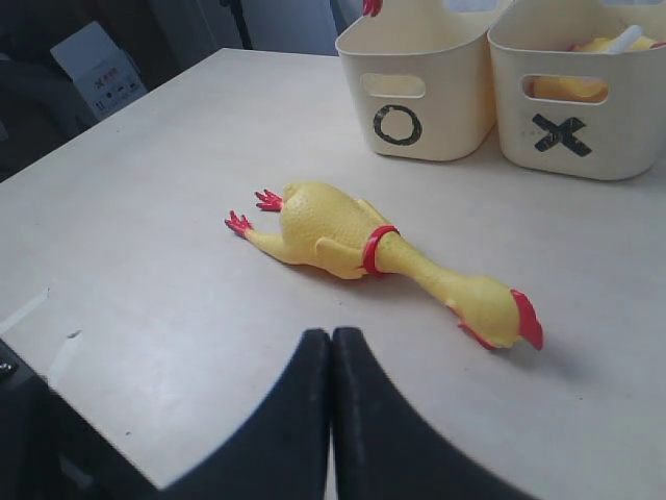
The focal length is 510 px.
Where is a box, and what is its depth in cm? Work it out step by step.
Position in the image: (102, 73)
Endpoints: (76, 87), (124, 53)
Size in pixels = √((124 − 76)² + (87 − 53)²) = 59 px
Actual size ≈ 20.0 cm
Distance = focal length × actual size / size in pixels = 510 × 20.0 / 59 = 172.9 cm
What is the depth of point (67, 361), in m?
0.52
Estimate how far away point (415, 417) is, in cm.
8.0
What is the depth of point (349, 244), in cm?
47.4
